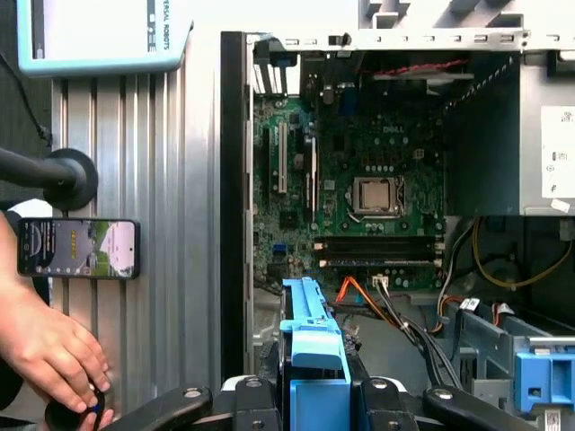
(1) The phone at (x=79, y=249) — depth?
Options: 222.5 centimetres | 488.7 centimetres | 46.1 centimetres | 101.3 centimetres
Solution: 46.1 centimetres
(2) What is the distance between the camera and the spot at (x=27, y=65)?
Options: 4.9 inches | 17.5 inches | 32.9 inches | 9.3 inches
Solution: 17.5 inches
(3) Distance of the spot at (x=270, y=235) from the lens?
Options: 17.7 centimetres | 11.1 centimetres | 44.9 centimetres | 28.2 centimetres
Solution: 44.9 centimetres
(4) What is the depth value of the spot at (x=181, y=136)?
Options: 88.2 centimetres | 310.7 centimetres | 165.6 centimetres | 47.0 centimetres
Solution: 47.0 centimetres
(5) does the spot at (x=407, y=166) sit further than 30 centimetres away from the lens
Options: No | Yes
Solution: Yes
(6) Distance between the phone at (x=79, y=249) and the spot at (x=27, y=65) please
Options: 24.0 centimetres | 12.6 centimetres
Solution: 24.0 centimetres
